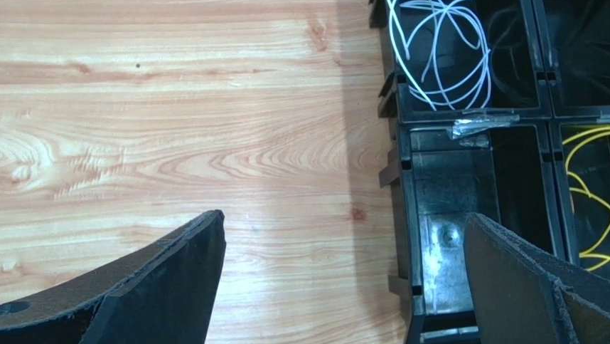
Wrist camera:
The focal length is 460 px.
**Question:** how far past the point at (570, 330) is the point at (179, 176), depth-wise
A) 1.227 m
B) 0.792 m
C) 0.511 m
D) 0.330 m
**Answer:** D)

**Question:** Nearer to camera: the point at (567, 323), or the point at (40, 110)?
A) the point at (567, 323)
B) the point at (40, 110)
**Answer:** A)

**Question:** How far is the point at (542, 297) to the point at (396, 59)?
A) 0.152 m
B) 0.282 m
C) 0.522 m
**Answer:** B)

